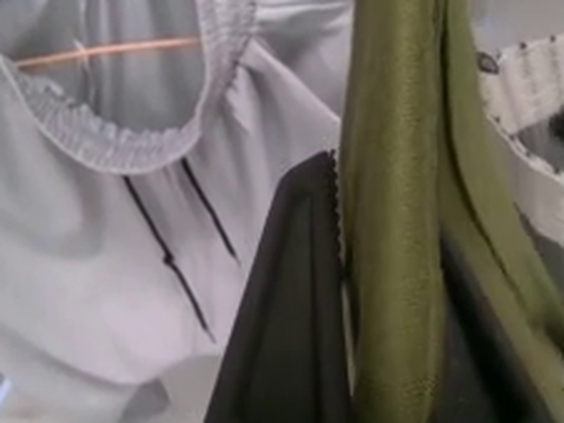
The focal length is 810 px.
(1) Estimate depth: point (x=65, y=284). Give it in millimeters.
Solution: 760
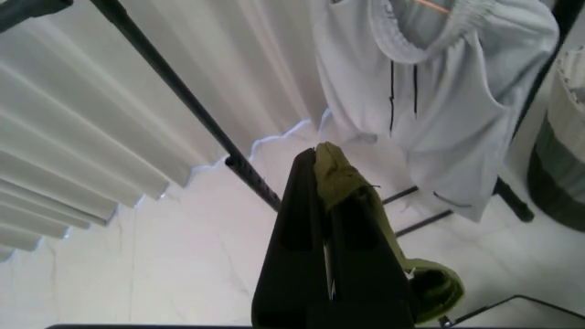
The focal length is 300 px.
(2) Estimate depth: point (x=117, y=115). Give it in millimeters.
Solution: 1236
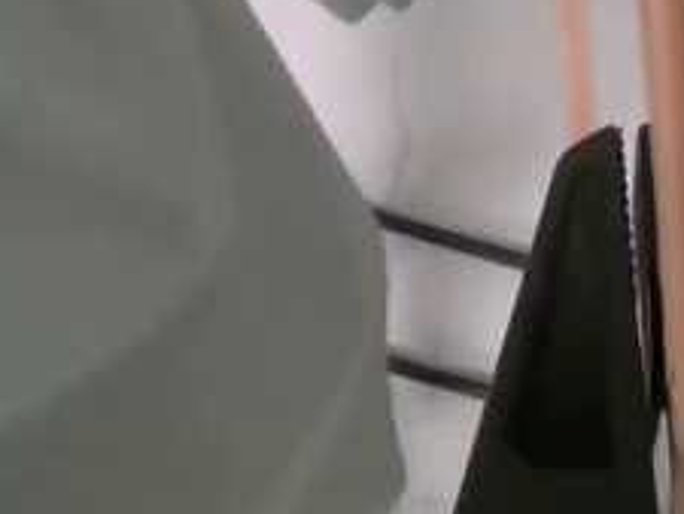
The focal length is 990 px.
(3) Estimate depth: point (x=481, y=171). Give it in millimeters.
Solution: 1105
